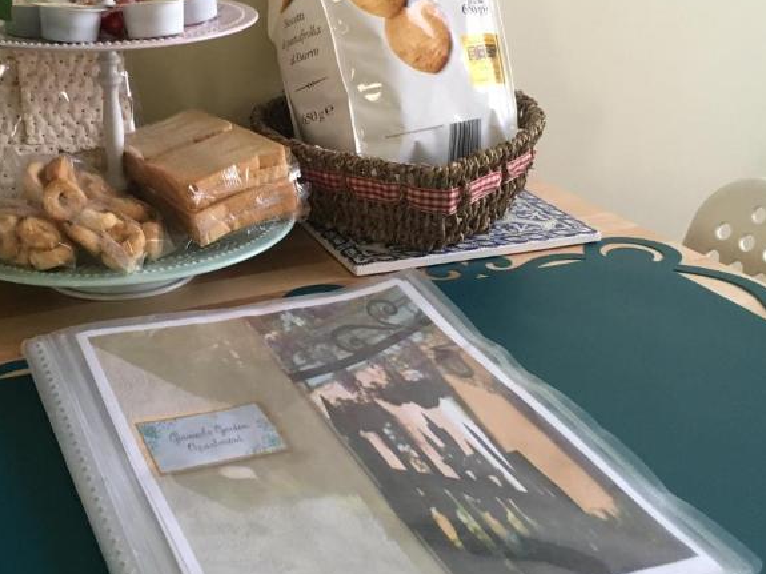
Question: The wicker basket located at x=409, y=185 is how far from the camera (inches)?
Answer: 45.9in

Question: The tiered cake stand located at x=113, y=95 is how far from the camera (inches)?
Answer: 45.6in

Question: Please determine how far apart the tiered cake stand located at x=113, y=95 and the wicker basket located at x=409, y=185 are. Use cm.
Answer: 20.7cm

